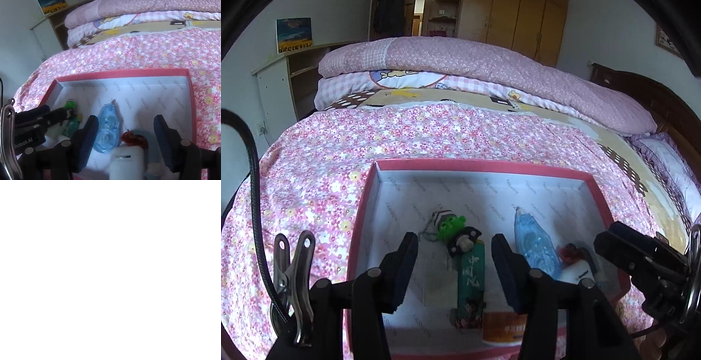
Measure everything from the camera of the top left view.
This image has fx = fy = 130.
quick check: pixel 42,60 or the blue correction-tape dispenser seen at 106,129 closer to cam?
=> blue correction-tape dispenser seen at 106,129
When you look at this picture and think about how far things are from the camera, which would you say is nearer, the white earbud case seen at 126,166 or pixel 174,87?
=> white earbud case seen at 126,166
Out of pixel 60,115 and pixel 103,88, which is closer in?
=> pixel 60,115
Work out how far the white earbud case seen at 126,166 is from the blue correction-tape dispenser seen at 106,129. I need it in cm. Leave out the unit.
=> 6.3
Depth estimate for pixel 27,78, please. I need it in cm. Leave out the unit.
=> 130.4
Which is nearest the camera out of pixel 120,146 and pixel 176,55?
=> pixel 120,146
